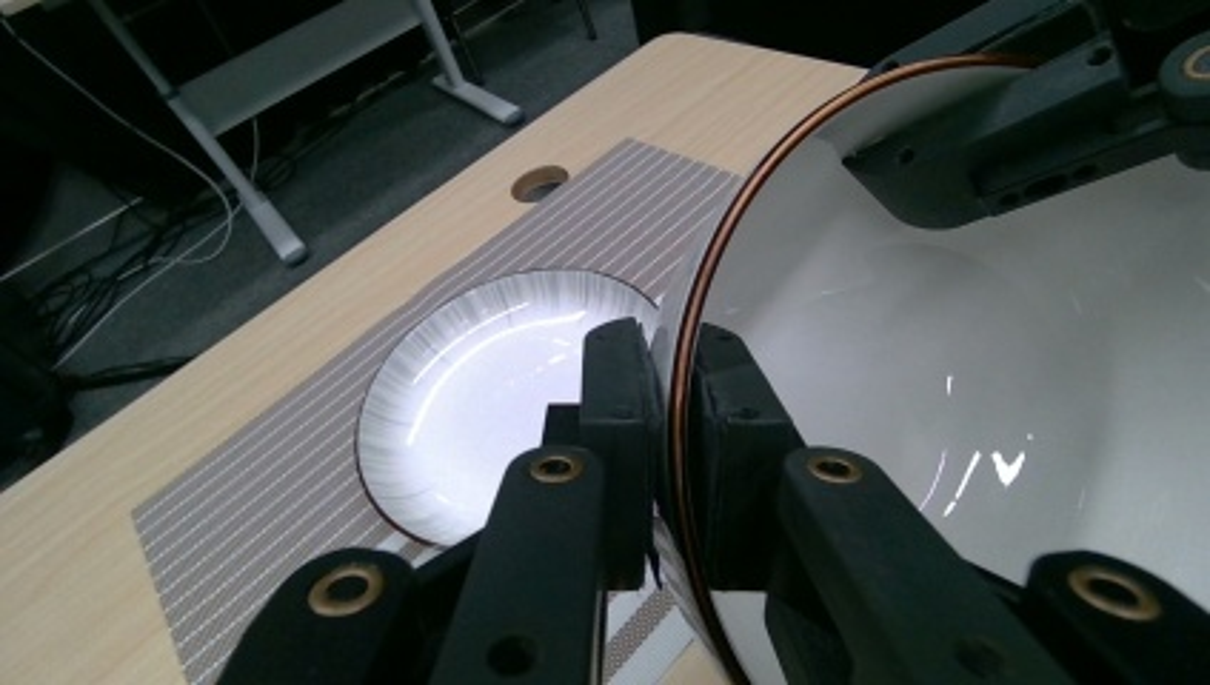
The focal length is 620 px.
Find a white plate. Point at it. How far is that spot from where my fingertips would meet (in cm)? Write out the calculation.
Where the fingertips would meet: pixel (657, 383), depth ≈ 11.4 cm
White plate: pixel (478, 369), depth ≈ 38.0 cm
Forward = object depth − fingertip depth = 38.0 − 11.4 = 26.6 cm
Right of the fingertips ≈ -8.7 cm
Down from the fingertips ≈ 0.9 cm
Total distance = √(forward² + right² + down²) = √(26.6² + (-8.7)² + 0.9²) = 28.0 cm
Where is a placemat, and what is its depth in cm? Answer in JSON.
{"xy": [266, 506], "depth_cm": 36.1}
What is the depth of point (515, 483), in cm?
6.6
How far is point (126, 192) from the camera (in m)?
1.854
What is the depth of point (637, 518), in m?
0.075
